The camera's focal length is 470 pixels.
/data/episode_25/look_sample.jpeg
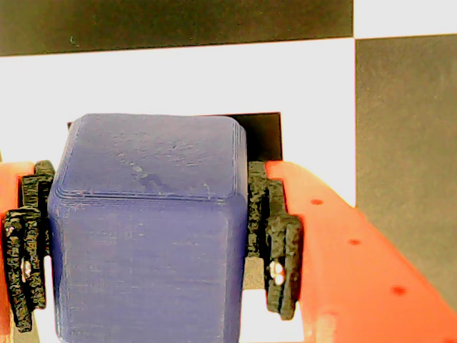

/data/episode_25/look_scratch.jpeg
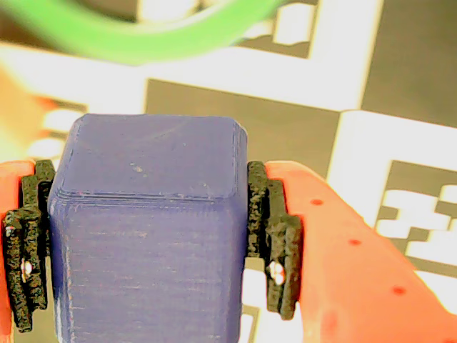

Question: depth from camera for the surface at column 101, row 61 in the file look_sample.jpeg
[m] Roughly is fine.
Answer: I'd say 0.06 meters.

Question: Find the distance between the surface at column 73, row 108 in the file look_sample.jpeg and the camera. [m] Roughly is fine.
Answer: The camera is 0.06 meters from the surface at column 73, row 108 in the file look_sample.jpeg.

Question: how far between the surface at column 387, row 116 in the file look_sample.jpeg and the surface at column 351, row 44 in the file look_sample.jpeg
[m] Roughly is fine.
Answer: Best guess: 0.01 meters.

